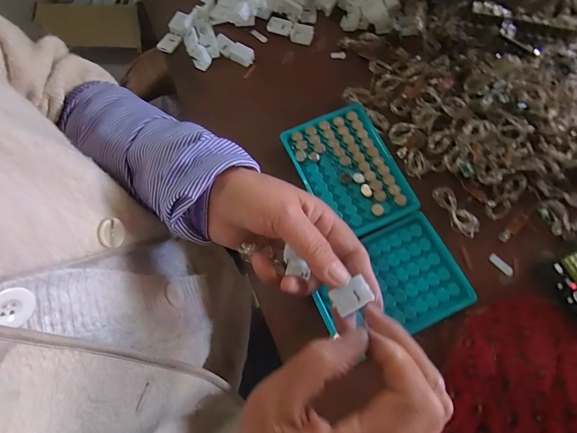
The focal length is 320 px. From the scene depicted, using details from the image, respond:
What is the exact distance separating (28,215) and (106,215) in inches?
2.00

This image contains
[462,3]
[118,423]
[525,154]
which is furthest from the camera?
[462,3]

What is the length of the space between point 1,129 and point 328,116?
0.886 feet

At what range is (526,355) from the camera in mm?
281

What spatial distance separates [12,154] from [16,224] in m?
0.042

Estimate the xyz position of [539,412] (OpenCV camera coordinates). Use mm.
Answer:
(211, 164, 271)

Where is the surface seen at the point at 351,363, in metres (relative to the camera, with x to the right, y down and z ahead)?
(0.033, 0.077, 0.168)

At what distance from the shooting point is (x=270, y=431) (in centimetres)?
16.0

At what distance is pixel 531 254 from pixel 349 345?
24.8 cm

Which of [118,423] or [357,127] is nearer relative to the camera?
[118,423]

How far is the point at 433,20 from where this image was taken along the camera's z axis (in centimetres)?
37.9

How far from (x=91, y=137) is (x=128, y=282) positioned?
0.122 m

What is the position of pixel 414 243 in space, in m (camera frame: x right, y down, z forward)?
(0.123, 0.026, 0.315)

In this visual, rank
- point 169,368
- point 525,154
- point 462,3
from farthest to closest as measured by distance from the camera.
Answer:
point 462,3, point 525,154, point 169,368

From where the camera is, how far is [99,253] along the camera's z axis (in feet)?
0.755

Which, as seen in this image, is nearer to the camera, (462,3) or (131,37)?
(462,3)

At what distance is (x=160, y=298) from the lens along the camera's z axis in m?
0.286

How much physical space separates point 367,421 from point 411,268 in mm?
186

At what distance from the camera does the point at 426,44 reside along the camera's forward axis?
375 millimetres

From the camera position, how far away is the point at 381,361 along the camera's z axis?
0.163m

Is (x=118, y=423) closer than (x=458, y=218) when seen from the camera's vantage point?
Yes

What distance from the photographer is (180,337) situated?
0.275 m

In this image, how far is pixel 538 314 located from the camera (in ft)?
0.951
